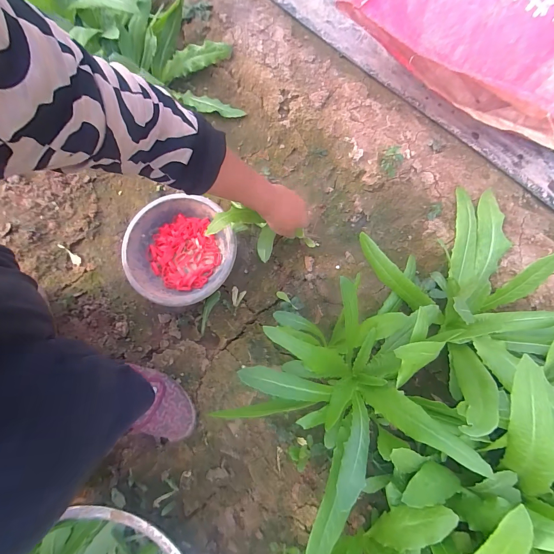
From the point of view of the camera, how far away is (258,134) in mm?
699

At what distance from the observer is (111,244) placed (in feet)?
2.127

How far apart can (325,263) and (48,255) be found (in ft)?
1.868

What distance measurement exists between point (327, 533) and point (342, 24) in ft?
3.210

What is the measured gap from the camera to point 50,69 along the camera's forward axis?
182mm

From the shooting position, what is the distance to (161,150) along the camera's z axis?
0.315 meters

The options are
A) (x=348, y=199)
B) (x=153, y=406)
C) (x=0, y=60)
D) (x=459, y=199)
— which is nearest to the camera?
(x=0, y=60)

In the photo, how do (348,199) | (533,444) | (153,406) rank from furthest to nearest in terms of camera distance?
1. (348,199)
2. (153,406)
3. (533,444)

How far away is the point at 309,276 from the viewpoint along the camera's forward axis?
610 millimetres

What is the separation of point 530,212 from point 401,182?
240mm

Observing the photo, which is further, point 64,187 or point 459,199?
point 64,187

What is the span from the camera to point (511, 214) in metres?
0.571

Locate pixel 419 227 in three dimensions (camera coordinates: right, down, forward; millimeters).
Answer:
(279, -98, 601)

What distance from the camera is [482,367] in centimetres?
45.4

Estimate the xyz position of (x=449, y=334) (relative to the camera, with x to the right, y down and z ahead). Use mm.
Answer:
(239, 80, 424)

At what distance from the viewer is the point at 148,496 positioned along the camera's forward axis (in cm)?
50.6

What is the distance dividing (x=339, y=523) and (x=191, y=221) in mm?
551

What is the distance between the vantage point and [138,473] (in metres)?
0.517

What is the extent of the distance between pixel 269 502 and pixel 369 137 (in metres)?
0.709

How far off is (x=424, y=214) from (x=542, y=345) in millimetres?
289

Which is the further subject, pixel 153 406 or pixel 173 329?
pixel 173 329

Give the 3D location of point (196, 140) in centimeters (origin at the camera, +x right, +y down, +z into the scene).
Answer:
(-8.9, -15.0, 33.8)
